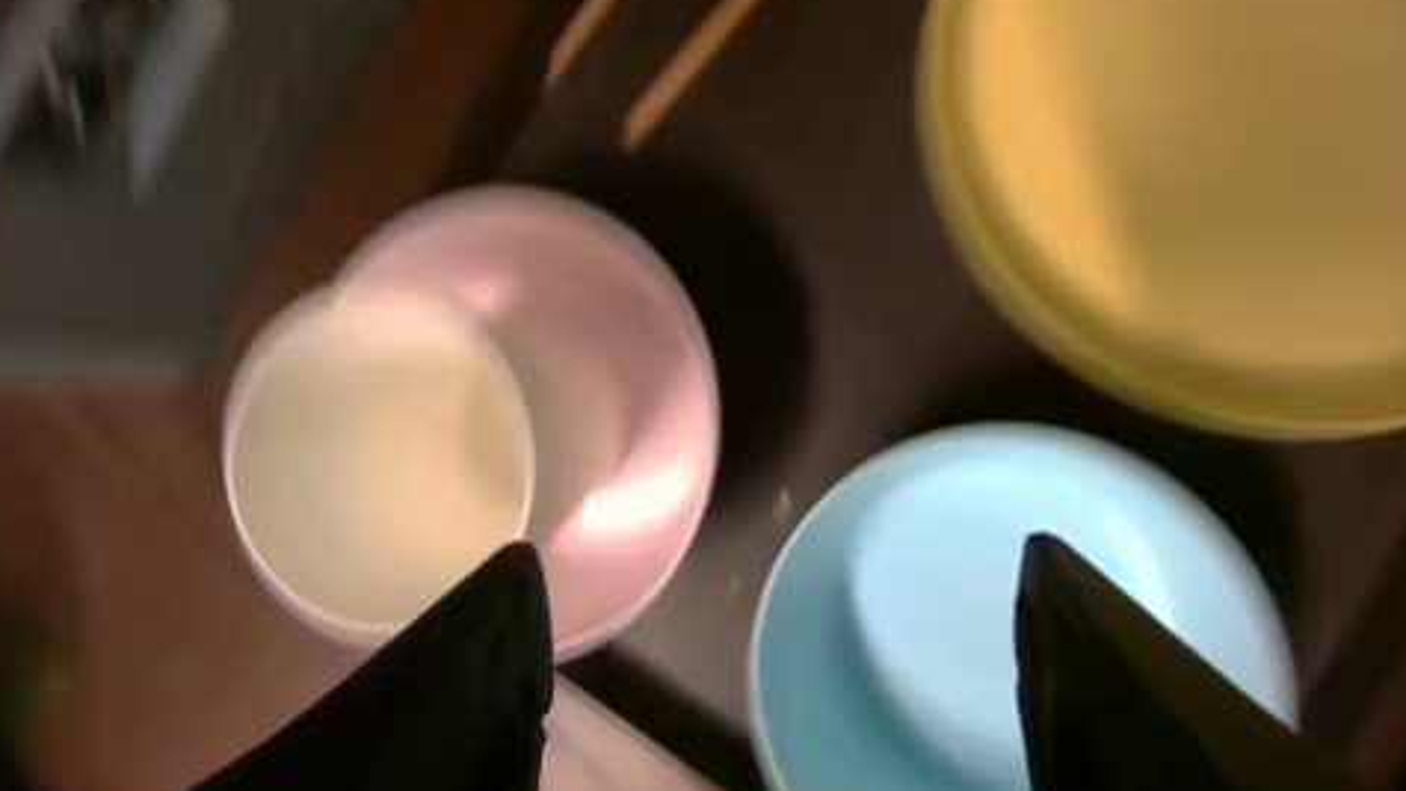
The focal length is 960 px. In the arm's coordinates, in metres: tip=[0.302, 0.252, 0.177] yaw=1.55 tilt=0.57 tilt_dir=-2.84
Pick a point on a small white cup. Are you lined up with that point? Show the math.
Small white cup: at (380, 451)
Going straight down, the gripper lands at: (882, 474)
Gap right in the image ≈ -0.110 m
Gap up in the image ≈ 0.006 m
Image right, in the arm's axes = (cos(yaw), sin(yaw)) = (cos(1.55), sin(1.55)) = (0.021, 1.000)
Image up, in the arm's axes = (-sin(yaw), cos(yaw)) = (-1.000, 0.021)
Move = gap right · image right + gap up · image up = -0.110 · (0.021, 1.000) + 0.006 · (-1.000, 0.021) = (-0.008, -0.110) m
Target = tip + move = (0.302, 0.252) + (-0.008, -0.110) = (0.294, 0.142) m
Distance to move = √((-0.008)² + (-0.110)²) = 0.110 m
Lined up (within 0.02 m)? 0.110 ≥ 0.02, so no
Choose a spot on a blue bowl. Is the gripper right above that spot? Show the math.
Blue bowl: at (886, 730)
Going straight down, the gripper lands at: (882, 474)
Gap right in the image ≈ -0.002 m
Gap up in the image ≈ -0.072 m
Image right, in the arm's axes = (cos(yaw), sin(yaw)) = (cos(1.55), sin(1.55)) = (0.021, 1.000)
Image up, in the arm's axes = (-sin(yaw), cos(yaw)) = (-1.000, 0.021)
Move = gap right · image right + gap up · image up = -0.002 · (0.021, 1.000) + (-0.072) · (-1.000, 0.021) = (0.072, -0.004) m
Target = tip + move = (0.302, 0.252) + (0.072, -0.004) = (0.374, 0.248) m
Distance to move = √(0.072² + (-0.004)²) = 0.072 m
Lined up (within 0.02 m)? 0.072 ≥ 0.02, so no
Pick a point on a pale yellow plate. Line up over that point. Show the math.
Pale yellow plate: at (1321, 81)
Going straight down, the gripper lands at: (882, 474)
Gap right in the image ≈ 0.116 m
Gap up in the image ≈ 0.103 m
Image right, in the arm's axes = (cos(yaw), sin(yaw)) = (cos(1.55), sin(1.55)) = (0.021, 1.000)
Image up, in the arm's axes = (-sin(yaw), cos(yaw)) = (-1.000, 0.021)
Move = gap right · image right + gap up · image up = 0.116 · (0.021, 1.000) + 0.103 · (-1.000, 0.021) = (-0.101, 0.118) m
Target = tip + move = (0.302, 0.252) + (-0.101, 0.118) = (0.201, 0.370) m
Distance to move = √((-0.101)² + 0.118²) = 0.155 m
Lined up already (within 0.02 m)? 0.155 ≥ 0.02, so no
